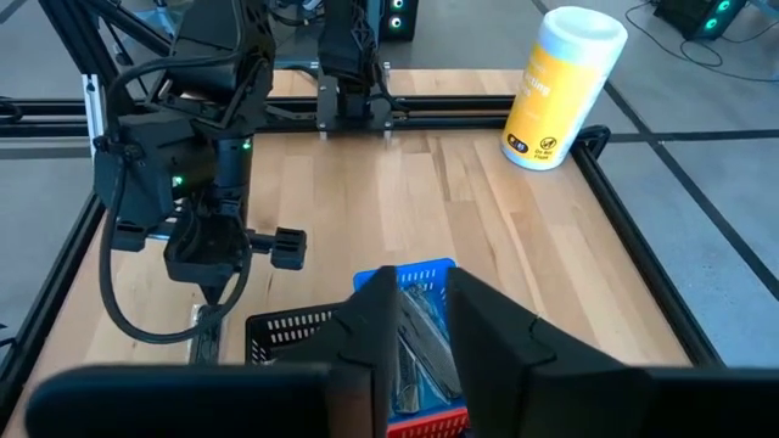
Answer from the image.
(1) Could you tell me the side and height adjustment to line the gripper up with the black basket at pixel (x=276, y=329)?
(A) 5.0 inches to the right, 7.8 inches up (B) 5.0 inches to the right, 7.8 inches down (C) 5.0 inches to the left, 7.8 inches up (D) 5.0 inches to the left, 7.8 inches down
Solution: D
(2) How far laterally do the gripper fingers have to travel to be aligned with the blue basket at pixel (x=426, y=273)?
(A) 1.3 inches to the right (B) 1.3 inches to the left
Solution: A
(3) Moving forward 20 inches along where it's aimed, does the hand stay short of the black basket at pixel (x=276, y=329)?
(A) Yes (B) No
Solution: B
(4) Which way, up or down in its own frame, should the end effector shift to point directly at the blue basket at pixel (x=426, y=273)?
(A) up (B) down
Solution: B
